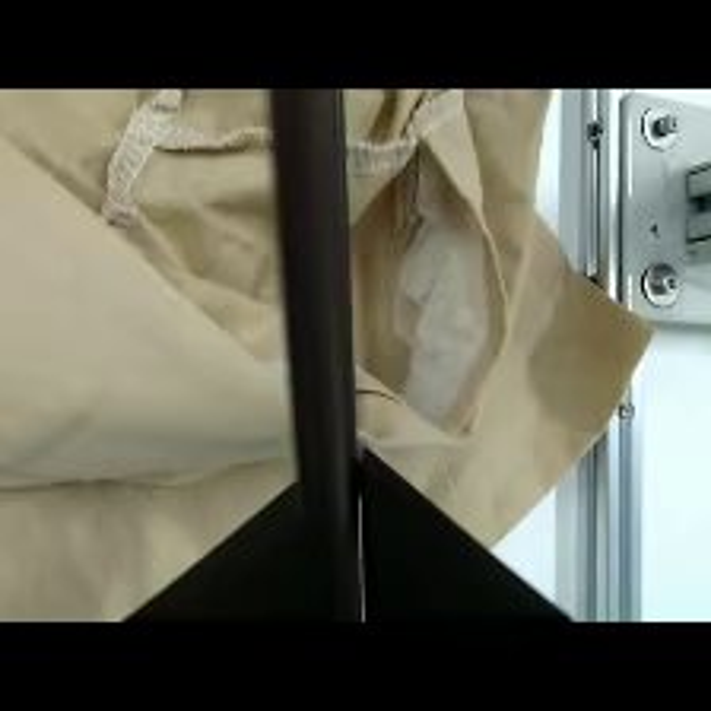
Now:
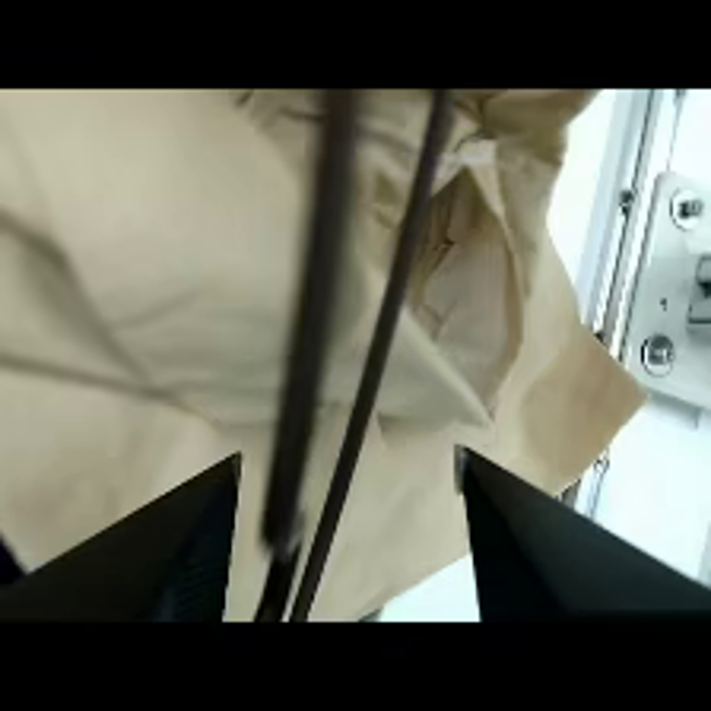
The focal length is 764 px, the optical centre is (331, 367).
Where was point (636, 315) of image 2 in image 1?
[628, 249]
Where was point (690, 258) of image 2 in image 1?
[674, 177]
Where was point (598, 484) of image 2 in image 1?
[630, 430]
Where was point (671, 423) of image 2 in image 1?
[695, 349]
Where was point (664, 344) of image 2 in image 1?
[664, 272]
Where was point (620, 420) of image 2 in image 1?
[631, 363]
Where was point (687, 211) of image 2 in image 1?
[660, 129]
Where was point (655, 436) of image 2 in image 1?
[680, 366]
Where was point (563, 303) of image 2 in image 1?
[549, 255]
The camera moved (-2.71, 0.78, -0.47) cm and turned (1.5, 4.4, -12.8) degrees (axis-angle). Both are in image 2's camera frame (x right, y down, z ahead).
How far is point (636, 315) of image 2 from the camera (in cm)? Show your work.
Match in image 1: (628, 249)
Lens distortion: small
Without the rotation = (628, 249) rotated by (-1.5, -4.4, 12.8) degrees = (578, 332)
Parallax in x = 578 - 636 = -58 px
Pixels from centre = 578 - 331 = 247 px
Depth = (focal length * move right - pixels from centre * move ahead) / parallax = (764 * (-2.71) - 247 * (-0.47)) / (-58) = (-2070.44 - (-116.09)) / (-58) = -1954.35 / (-58) = 33.7 cm
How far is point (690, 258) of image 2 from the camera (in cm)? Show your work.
Match in image 1: (674, 177)
Lens distortion: small
Without the rotation = (674, 177) rotated by (-1.5, -4.4, 12.8) degrees = (634, 275)
Parallax in x = 634 - 690 = -56 px
Pixels from centre = 634 - 331 = 303 px
Depth = (focal length * move right - pixels from centre * move ahead) / parallax = (764 * (-2.71) - 303 * (-0.47)) / (-56) = (-2070.44 - (-142.41)) / (-56) = -1928.03 / (-56) = 34.4 cm
